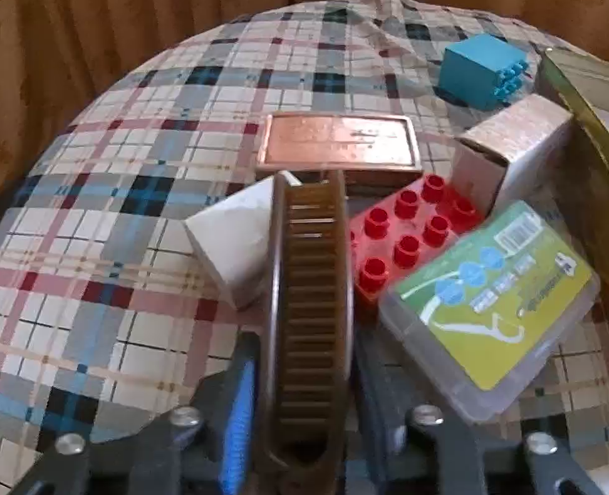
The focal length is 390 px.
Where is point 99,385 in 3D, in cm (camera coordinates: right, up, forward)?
(-7.0, -4.7, 11.1)

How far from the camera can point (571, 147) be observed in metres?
0.154

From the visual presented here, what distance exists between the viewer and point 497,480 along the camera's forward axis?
62 millimetres

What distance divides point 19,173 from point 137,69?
0.960 m

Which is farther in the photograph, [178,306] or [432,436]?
[178,306]

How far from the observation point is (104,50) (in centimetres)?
80.6

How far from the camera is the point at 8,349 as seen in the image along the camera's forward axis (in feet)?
0.374

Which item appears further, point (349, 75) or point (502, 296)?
point (349, 75)

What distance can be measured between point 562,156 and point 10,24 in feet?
3.897

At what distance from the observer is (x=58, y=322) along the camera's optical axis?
124 mm

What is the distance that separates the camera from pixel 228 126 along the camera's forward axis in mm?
197

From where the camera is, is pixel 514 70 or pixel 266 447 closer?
pixel 266 447

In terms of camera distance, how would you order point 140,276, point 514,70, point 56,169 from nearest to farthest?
point 140,276
point 56,169
point 514,70

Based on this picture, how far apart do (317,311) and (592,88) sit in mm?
246

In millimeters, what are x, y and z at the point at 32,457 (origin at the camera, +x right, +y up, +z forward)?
(-92, -71, 91)

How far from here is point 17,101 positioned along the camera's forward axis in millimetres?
789

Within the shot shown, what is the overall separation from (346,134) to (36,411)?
17.2 centimetres

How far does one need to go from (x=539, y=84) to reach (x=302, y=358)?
20.2 cm

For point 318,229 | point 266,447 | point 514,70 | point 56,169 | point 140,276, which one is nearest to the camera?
point 266,447

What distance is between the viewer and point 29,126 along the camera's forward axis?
2.857ft

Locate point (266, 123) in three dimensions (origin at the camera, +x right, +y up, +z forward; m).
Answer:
(-0.018, 0.060, 0.177)

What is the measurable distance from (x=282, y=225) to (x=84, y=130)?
0.525ft

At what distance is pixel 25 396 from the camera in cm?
10.4
